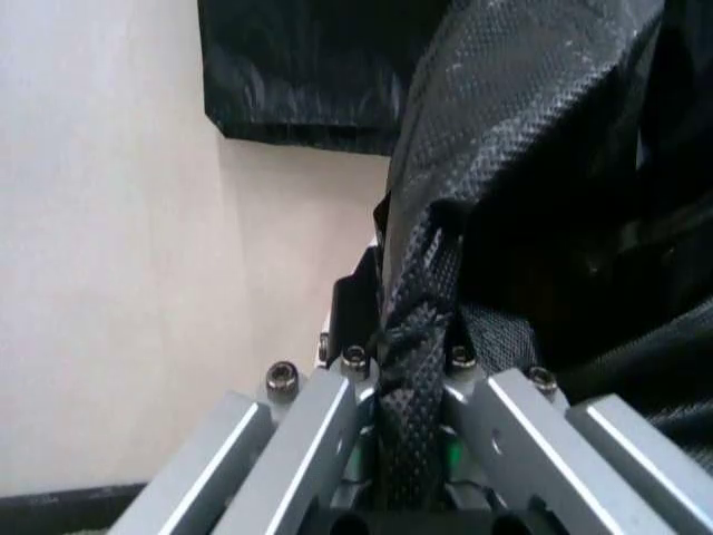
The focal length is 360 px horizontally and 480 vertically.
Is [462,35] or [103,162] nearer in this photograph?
[462,35]

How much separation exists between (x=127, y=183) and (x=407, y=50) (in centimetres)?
28.0

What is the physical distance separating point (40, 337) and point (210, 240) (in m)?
0.202

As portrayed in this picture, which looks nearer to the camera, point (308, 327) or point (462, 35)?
point (462, 35)

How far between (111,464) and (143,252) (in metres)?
0.235

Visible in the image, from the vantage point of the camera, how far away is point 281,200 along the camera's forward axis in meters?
0.381

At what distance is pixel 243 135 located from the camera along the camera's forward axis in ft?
1.015

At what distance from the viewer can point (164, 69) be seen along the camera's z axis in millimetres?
321

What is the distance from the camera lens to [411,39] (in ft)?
0.946

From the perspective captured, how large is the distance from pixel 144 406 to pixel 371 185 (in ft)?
1.116

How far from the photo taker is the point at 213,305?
0.409 m

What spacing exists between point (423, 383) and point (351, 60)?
0.807 ft

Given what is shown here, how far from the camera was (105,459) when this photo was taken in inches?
17.86

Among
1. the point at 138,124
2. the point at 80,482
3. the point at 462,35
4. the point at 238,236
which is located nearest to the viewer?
the point at 462,35

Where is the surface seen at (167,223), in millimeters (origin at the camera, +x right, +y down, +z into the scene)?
(-194, -38, 369)

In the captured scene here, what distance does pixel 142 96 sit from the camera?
325 millimetres

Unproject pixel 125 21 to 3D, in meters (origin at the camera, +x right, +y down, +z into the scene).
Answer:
(-0.197, -0.161, 0.304)

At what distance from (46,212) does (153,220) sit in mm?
96

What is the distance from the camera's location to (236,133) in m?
0.308

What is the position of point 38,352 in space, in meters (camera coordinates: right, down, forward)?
(-0.349, 0.066, 0.391)

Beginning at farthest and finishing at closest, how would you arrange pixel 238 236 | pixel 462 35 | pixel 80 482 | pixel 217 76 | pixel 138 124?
pixel 80 482, pixel 238 236, pixel 138 124, pixel 217 76, pixel 462 35

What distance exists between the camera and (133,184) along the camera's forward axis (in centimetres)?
35.0

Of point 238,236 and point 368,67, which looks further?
point 238,236
